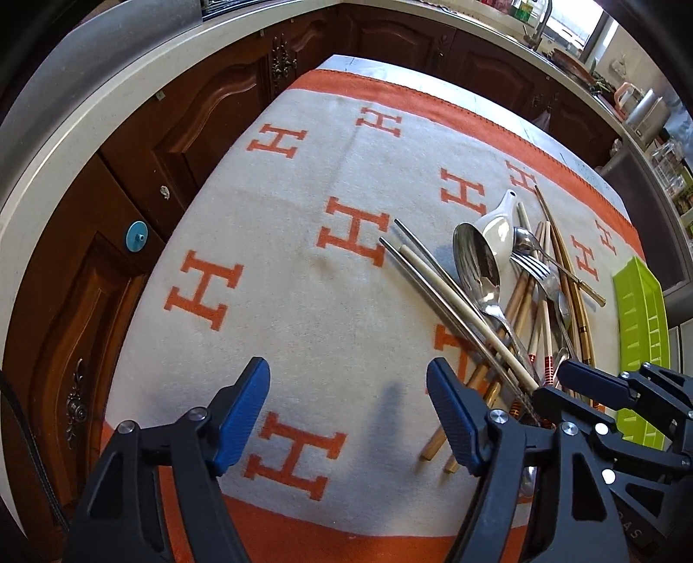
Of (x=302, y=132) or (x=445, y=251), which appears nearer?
(x=445, y=251)

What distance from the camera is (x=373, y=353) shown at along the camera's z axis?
0.153 m

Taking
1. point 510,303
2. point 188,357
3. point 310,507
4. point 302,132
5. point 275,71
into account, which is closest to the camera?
point 310,507

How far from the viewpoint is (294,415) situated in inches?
5.33

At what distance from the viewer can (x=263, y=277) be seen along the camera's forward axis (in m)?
0.162

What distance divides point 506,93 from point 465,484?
1.017 metres

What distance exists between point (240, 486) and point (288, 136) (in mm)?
275

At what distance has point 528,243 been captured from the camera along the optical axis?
7.47 inches

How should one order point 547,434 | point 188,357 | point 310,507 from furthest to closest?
1. point 188,357
2. point 310,507
3. point 547,434

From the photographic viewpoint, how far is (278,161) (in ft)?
0.652

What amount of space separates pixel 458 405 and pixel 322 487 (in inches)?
3.80

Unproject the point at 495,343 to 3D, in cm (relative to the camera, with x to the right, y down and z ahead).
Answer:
(9.8, 3.3, 15.2)

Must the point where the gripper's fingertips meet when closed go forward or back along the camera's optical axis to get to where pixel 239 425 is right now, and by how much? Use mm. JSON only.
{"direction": "back", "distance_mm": 51}

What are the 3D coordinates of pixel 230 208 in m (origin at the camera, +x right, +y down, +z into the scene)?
(-0.085, -0.063, 0.178)

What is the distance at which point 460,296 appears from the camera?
0.538 feet

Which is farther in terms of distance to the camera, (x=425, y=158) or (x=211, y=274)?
(x=425, y=158)

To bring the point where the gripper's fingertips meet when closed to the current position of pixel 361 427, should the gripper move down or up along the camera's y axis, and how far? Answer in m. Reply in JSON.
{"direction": "down", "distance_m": 0.041}

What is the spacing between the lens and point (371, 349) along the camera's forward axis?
153 millimetres

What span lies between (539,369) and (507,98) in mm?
925

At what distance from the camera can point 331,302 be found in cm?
16.1

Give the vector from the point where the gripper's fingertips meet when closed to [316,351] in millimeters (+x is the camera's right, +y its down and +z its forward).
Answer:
(-16, -1, 19)

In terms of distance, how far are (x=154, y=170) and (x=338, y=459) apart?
33.7cm

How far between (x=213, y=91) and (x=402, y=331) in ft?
1.290

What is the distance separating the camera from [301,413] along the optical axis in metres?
0.136

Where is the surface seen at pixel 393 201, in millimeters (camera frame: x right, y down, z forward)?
(38, -71, 194)

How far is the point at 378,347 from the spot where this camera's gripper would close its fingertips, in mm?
31

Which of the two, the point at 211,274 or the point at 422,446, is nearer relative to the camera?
the point at 422,446
